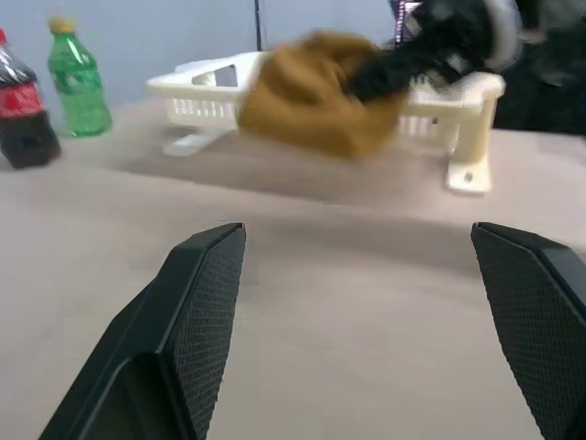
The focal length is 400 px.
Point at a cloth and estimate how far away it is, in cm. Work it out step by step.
Position in the image: (297, 106)
Endpoints: (259, 73), (401, 111)
Apparent span = √((401 - 259)² + (111 - 73)²) = 147 px
Physical span ≈ 8.6 cm
Depth = focal length · physical span / apparent span = 400 · 8.6 / 147 = 23.4 cm
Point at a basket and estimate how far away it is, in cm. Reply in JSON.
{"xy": [451, 121], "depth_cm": 35.5}
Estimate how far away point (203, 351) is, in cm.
6.9
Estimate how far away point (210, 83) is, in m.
0.572
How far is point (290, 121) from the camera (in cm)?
21.5
